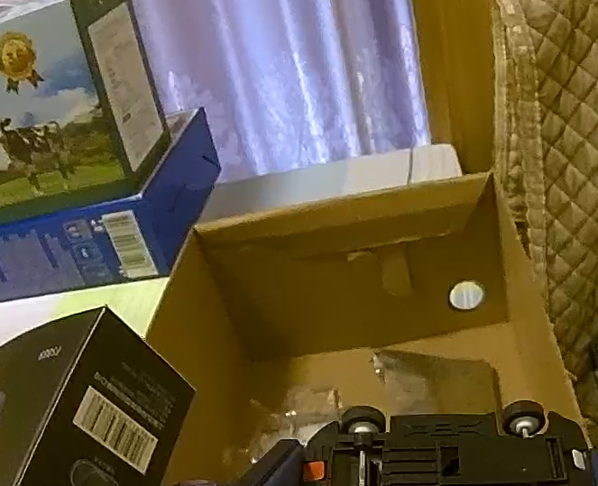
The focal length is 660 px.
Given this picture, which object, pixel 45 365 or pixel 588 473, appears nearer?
pixel 588 473

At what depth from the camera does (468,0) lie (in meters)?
0.687

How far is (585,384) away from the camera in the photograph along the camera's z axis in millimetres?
798

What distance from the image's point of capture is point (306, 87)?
1.616 metres

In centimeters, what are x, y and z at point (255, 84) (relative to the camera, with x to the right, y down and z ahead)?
(-11.5, -38.9, 164.1)

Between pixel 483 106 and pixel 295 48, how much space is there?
0.901 m

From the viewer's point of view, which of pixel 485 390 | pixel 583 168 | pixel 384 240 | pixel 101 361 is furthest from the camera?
pixel 583 168

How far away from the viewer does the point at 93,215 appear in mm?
654

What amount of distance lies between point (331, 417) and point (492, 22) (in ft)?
1.578

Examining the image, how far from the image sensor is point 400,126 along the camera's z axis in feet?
5.324

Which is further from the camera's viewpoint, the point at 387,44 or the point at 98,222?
the point at 387,44

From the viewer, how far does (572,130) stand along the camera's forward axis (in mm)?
681

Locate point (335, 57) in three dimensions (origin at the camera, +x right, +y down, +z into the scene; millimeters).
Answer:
(77, -441, 1571)

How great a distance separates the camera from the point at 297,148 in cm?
170.5

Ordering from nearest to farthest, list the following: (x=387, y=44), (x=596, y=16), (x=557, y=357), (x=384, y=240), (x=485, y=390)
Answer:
(x=557, y=357) < (x=485, y=390) < (x=384, y=240) < (x=596, y=16) < (x=387, y=44)

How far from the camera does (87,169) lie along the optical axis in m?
0.634

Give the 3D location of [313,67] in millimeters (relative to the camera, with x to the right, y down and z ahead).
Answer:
(24, -418, 1581)

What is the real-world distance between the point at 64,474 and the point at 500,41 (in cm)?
63.9

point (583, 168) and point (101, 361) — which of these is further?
point (583, 168)

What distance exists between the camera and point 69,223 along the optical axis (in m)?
0.664

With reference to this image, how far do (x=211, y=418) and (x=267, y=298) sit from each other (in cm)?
10.5

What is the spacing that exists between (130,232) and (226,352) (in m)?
0.224

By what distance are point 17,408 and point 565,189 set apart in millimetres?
651
